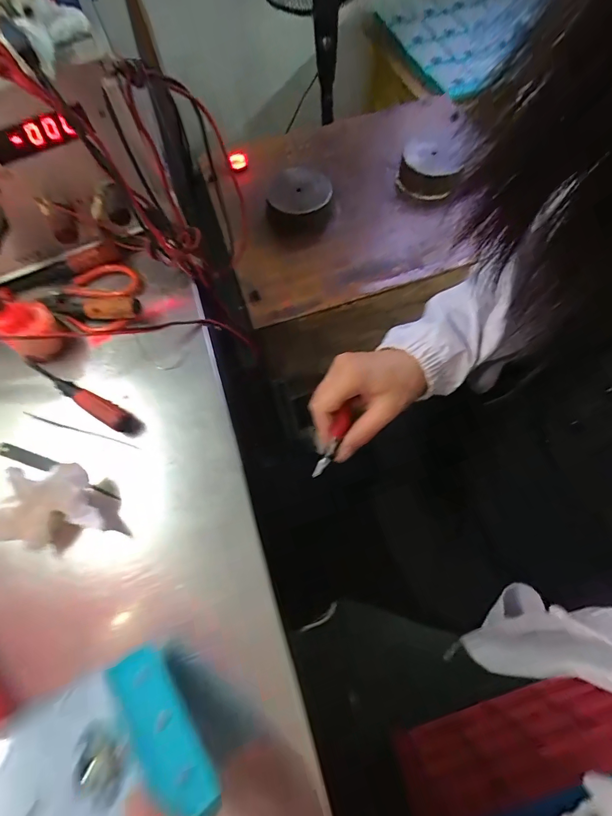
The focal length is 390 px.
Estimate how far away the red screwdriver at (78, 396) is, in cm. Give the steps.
Edge pixels: (25, 361), (139, 432)
True size across the view ≈ 12.1 cm
Size in pixels = √((139 - 25)² + (432 - 361)²) = 134 px
Distance from the camera = focal length · true size / size in pixels = 390 · 12.1 / 134 = 35.2 cm
